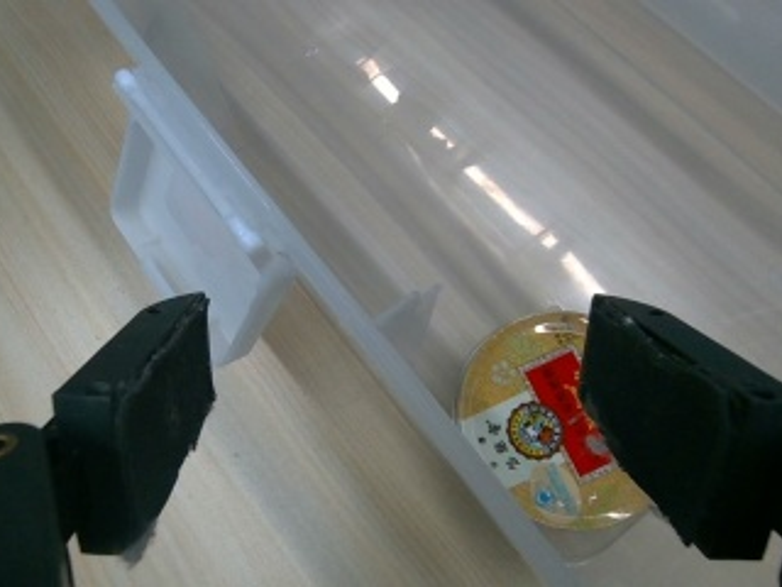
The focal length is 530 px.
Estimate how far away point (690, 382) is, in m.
0.071
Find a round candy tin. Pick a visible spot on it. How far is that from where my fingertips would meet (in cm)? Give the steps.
Where the fingertips would meet: at (390, 324), depth ≈ 11.2 cm
Round candy tin: at (531, 431), depth ≈ 16.9 cm
Ahead = object depth − fingertip depth = 16.9 − 11.2 = 5.7 cm
Right of the fingertips ≈ 4.9 cm
Down from the fingertips ≈ 3.8 cm
Distance = √(ahead² + right² + down²) = √(5.7² + 4.9² + 3.8²) = 8.4 cm
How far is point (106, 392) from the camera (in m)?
0.065
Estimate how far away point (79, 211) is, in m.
0.235
